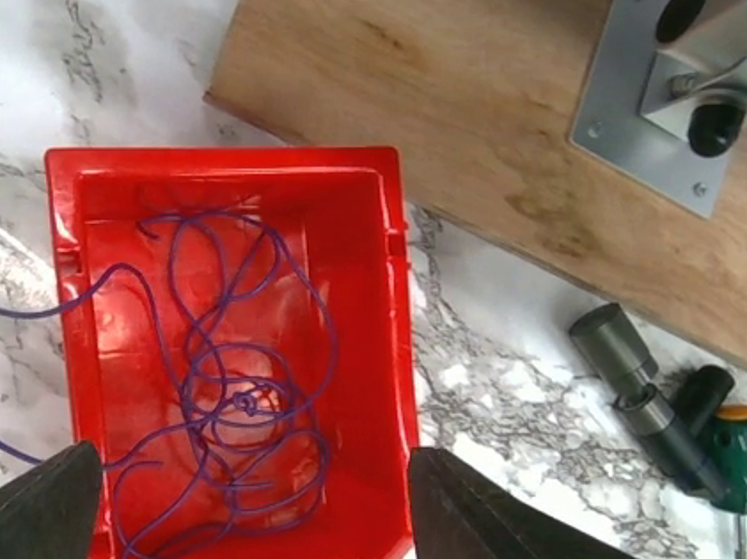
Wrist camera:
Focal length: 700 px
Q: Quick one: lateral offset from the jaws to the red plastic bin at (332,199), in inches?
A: 0.9 inches to the right.
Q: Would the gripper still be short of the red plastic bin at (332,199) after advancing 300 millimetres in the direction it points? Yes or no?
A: No.
